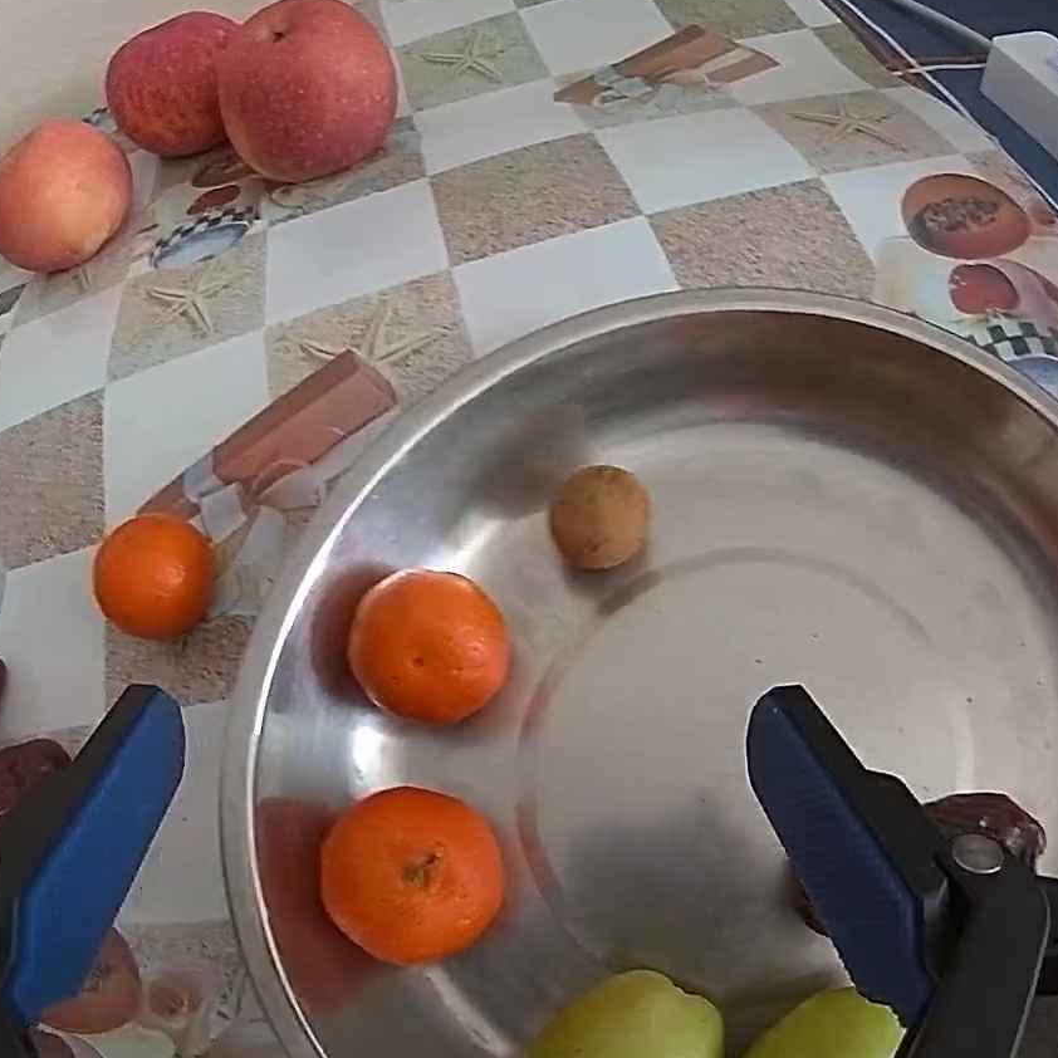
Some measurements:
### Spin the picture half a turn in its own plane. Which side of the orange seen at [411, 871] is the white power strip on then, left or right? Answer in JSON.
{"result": "left"}

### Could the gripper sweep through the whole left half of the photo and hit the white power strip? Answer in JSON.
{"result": "no"}

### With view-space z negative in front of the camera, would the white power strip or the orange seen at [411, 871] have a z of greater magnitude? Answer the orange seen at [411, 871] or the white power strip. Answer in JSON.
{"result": "the white power strip"}

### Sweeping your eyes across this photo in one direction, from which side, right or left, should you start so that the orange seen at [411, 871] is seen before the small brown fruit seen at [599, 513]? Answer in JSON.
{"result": "left"}

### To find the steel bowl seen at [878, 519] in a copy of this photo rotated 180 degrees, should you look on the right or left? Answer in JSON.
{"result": "left"}

